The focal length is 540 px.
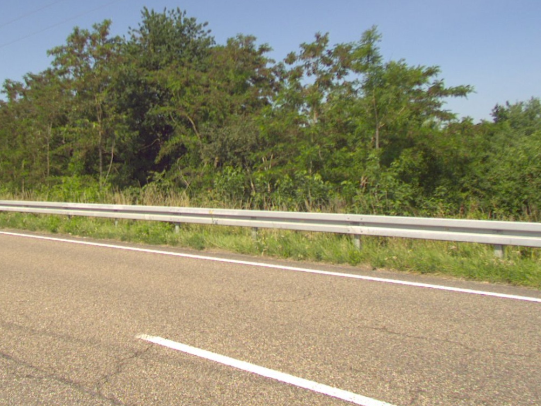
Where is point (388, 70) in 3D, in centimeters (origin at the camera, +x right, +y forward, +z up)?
(326, 1594, 364)

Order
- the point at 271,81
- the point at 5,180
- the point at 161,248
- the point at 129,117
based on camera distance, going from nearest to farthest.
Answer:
the point at 161,248, the point at 271,81, the point at 129,117, the point at 5,180

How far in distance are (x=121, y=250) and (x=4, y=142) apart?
3565 cm

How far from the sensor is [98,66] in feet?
87.7

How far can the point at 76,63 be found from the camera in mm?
23528

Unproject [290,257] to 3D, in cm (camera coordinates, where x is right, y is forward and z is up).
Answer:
(31, 926, -87)

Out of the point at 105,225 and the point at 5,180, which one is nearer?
the point at 105,225

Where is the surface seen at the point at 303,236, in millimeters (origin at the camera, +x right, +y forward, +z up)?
(544, 9667, -562)

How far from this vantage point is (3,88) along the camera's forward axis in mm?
31068

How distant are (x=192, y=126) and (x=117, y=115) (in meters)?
5.76

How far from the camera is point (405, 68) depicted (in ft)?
51.9

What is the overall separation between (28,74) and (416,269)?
30.0 m

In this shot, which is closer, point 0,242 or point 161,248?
point 161,248

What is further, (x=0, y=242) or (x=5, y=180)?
(x=5, y=180)

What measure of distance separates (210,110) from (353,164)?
8.87m

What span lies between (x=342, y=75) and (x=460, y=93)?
142 inches

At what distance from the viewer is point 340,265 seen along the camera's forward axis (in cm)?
878

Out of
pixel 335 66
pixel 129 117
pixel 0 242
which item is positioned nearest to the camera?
pixel 0 242

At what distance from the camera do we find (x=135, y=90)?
94.5 feet

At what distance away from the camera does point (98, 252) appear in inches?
400

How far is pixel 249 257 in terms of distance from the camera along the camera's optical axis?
963 centimetres

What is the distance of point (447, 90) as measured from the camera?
18.4m

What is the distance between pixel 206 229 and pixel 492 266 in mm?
5351
